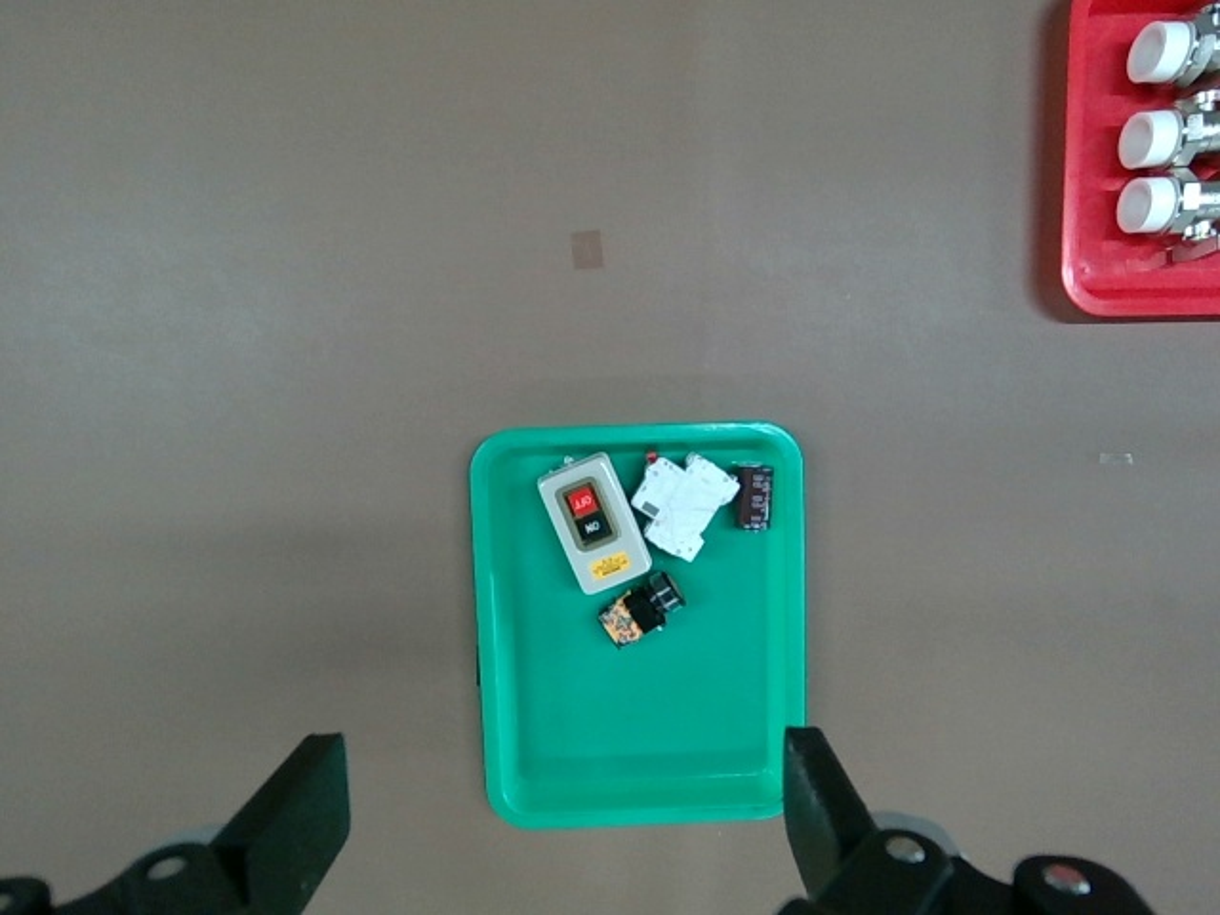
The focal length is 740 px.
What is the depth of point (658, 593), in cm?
59.2
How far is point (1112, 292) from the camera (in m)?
0.60
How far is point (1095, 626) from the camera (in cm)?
62.9
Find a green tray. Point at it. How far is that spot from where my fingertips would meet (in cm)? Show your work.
Where the fingertips would meet: pixel (569, 745), depth ≈ 16.4 cm
Green tray: pixel (658, 729), depth ≈ 63.1 cm
Forward = object depth - fingertip depth = 63.1 - 16.4 = 46.7 cm
Right of the fingertips ≈ 4.7 cm
Down from the fingertips ≈ 16.3 cm
Straight-line distance = sqrt(forward^2 + right^2 + down^2) = sqrt(46.7^2 + 4.7^2 + 16.3^2) = 49.7 cm
